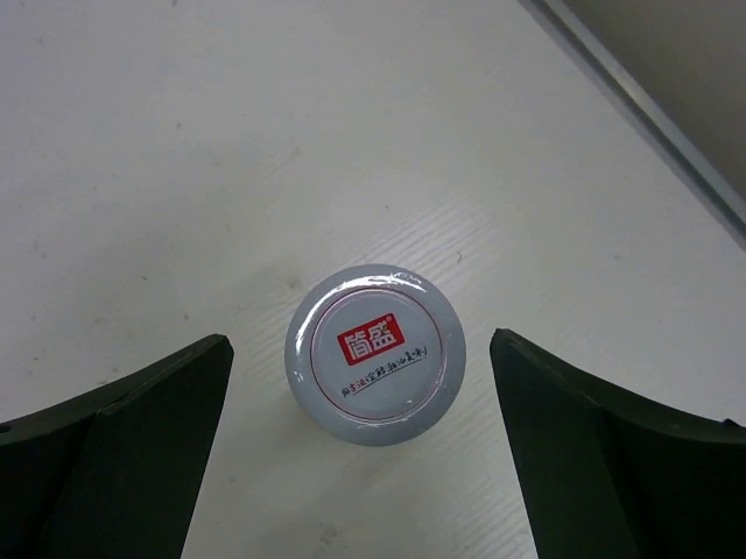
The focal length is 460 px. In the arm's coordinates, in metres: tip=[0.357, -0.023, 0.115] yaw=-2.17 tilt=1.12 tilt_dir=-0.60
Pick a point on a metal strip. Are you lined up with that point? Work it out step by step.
Metal strip: pixel (654, 118)
Where the gripper would land if lowered vertically: (360, 345)
Offset right in the image ≈ 0.185 m
Offset up in the image ≈ 0.152 m
Image right, in the arm's axes = (cos(yaw), sin(yaw)) = (cos(-2.17), sin(-2.17)) = (-0.564, -0.826)
Image up, in the arm's axes = (-sin(yaw), cos(yaw)) = (0.826, -0.564)
Move = offset right × image right + offset up × image up = 0.185 × (-0.564, -0.826) + 0.152 × (0.826, -0.564) = (0.021, -0.239) m
Target = tip + move = (0.357, -0.023) + (0.021, -0.239) = (0.378, -0.262) m
Distance to move = √(0.021² + (-0.239)²) = 0.240 m
Lined up (within 0.02 m)? 0.240 ≥ 0.02, so no
